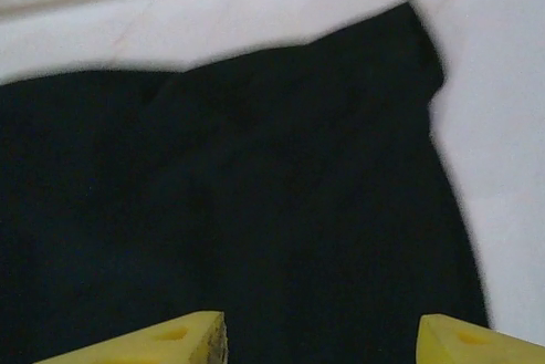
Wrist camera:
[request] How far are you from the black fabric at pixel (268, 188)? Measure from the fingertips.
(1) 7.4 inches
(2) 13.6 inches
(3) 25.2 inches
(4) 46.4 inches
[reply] 1
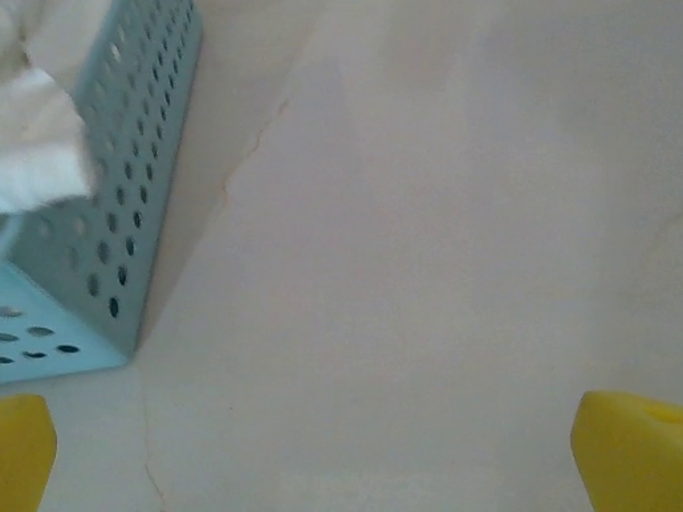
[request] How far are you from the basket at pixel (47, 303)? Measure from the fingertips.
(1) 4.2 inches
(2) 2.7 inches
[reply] 1
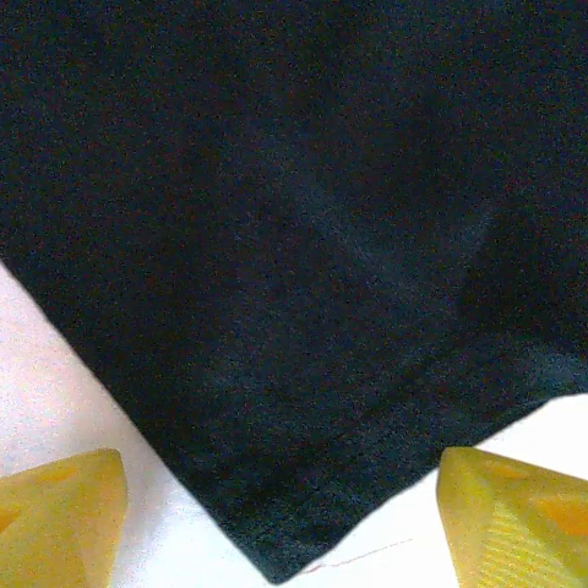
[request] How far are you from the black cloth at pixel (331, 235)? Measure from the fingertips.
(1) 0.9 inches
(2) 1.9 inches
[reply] 2
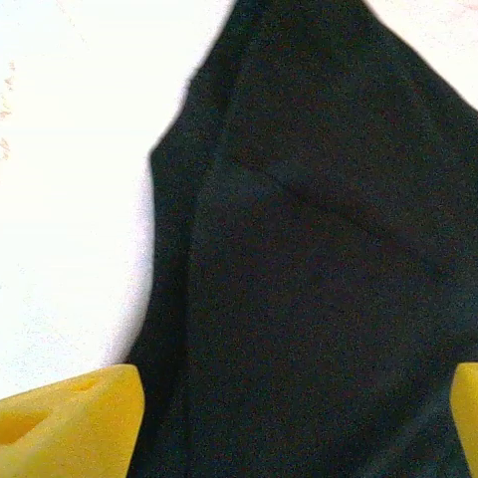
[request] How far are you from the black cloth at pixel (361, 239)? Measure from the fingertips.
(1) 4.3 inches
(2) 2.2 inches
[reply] 1
